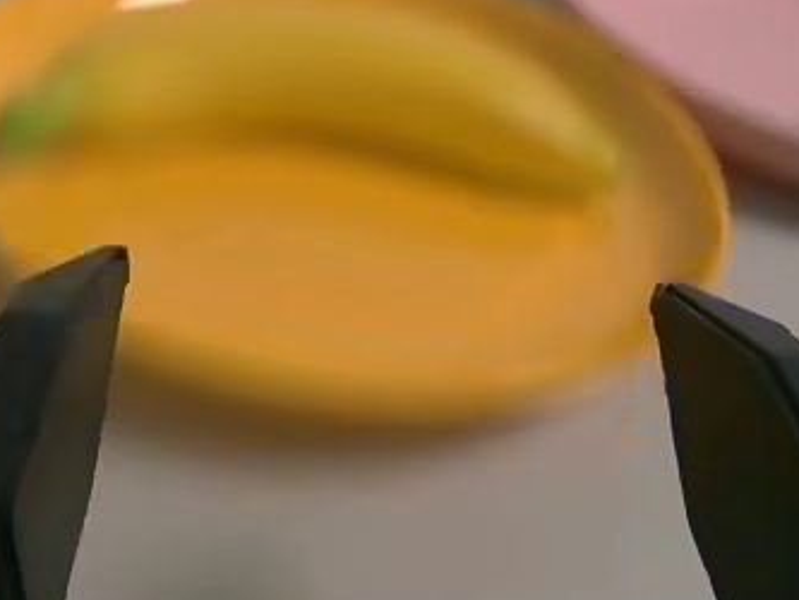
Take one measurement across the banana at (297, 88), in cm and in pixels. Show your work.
Physical size ≈ 15.0 cm
Endpoints: (46, 70), (589, 110)
Size in the image = √((589 − 46)² + (110 − 70)²) = 544 px
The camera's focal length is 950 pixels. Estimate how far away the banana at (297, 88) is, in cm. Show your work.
Distance from the camera = focal length × physical size ÷ size in the image = 950 × 15.0 ÷ 544 = 26.2 cm
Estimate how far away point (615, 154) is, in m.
0.256
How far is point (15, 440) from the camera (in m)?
0.085
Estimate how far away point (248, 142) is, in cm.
25.5
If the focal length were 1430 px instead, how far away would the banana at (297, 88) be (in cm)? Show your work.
Distance from the camera = focal length × physical size ÷ size in the image = 1430 × 15.0 ÷ 544 = 39.4 cm
